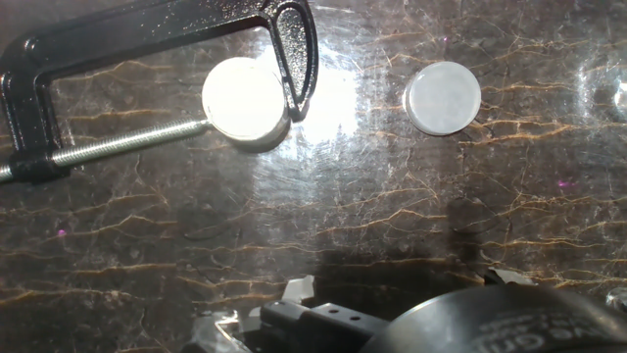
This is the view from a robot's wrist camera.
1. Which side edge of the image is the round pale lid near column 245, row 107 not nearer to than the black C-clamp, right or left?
left
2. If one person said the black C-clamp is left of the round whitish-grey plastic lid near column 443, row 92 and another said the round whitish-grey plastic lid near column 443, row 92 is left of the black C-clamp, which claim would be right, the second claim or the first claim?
the first claim
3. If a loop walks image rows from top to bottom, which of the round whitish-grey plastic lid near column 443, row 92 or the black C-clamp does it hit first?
the black C-clamp
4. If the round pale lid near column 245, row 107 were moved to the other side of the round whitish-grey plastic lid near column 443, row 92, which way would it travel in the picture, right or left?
right
